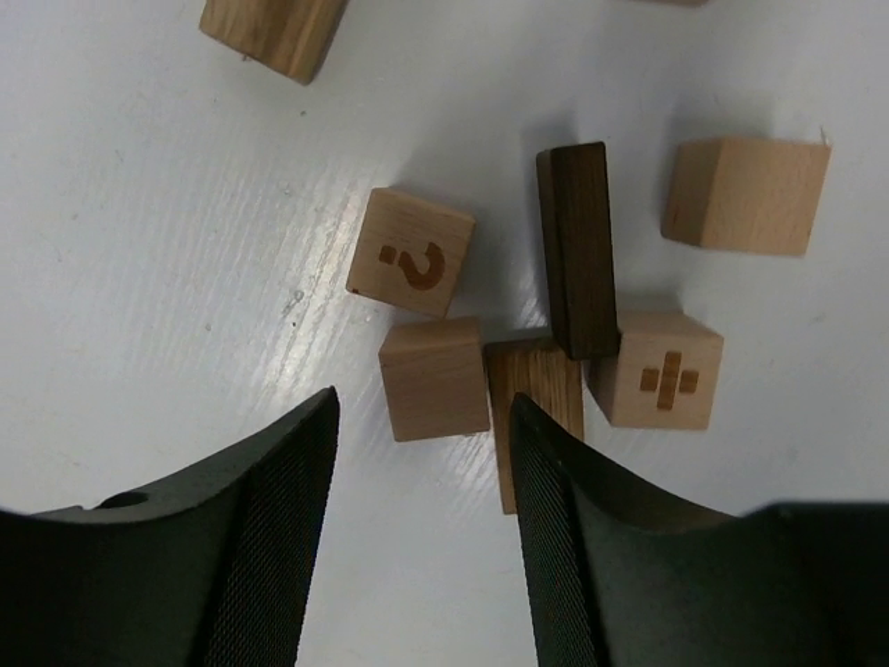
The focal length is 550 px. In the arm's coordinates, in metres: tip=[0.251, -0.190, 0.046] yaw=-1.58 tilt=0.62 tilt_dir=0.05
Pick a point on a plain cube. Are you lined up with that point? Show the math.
Plain cube: pixel (431, 360)
Spot straight below the gripper: (424, 388)
Error right in the picture ≈ 0.002 m
Error up in the picture ≈ 0.009 m
Picture right, in the arm's axes = (cos(yaw), sin(yaw)) = (cos(-1.58), sin(-1.58)) = (-0.009, -1.000)
Picture up, in the arm's axes = (-sin(yaw), cos(yaw)) = (1.000, -0.009)
Move = error right × picture right + error up × picture up = 0.002 × (-0.009, -1.000) + 0.009 × (1.000, -0.009) = (0.009, -0.002) m
Goal = tip + move = (0.251, -0.190) + (0.009, -0.002) = (0.260, -0.192) m
Length of the move = √(0.009² + (-0.002)²) = 0.009 m
Lined up (within 0.02 m)? 0.009 < 0.02, so yes
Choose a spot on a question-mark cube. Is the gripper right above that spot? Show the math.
Question-mark cube: pixel (414, 239)
Spot straight below the gripper: (424, 388)
Error right in the picture ≈ -0.002 m
Error up in the picture ≈ 0.043 m
Picture right, in the arm's axes = (cos(yaw), sin(yaw)) = (cos(-1.58), sin(-1.58)) = (-0.009, -1.000)
Picture up, in the arm's axes = (-sin(yaw), cos(yaw)) = (1.000, -0.009)
Move = error right × picture right + error up × picture up = -0.002 × (-0.009, -1.000) + 0.043 × (1.000, -0.009) = (0.043, 0.002) m
Goal = tip + move = (0.251, -0.190) + (0.043, 0.002) = (0.294, -0.188) m
Length of the move = √(0.043² + 0.002²) = 0.043 m
Lined up (within 0.02 m)? 0.043 ≥ 0.02, so no
